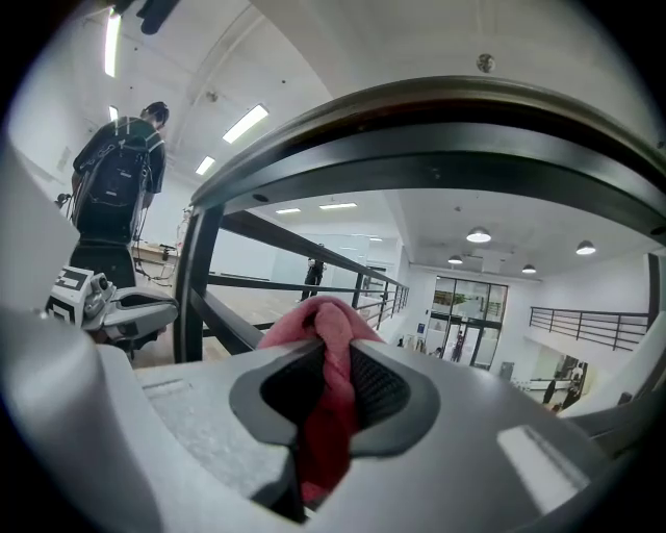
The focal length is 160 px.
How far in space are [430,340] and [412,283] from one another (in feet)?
8.438

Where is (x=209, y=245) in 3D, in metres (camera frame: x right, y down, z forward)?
(-0.258, -0.030, 0.260)

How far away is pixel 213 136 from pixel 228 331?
4.381m

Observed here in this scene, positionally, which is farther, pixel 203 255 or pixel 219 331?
pixel 203 255

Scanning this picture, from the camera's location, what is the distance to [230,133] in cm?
179.9

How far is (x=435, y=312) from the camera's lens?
5.766 meters

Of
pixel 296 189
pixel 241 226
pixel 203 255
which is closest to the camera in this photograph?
pixel 296 189

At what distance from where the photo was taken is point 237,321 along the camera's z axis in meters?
0.190

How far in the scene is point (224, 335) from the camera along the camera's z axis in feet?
0.539

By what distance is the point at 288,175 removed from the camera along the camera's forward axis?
0.422 ft

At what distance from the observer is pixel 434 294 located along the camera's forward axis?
5.896 meters

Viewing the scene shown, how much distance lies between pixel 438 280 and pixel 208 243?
286.84 inches

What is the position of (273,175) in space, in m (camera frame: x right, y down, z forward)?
(-0.065, -0.083, 0.136)

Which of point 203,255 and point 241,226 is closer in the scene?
point 203,255

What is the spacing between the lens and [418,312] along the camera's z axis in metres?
5.956

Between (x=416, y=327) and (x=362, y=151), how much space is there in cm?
719.9

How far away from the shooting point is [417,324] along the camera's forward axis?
586.0 cm
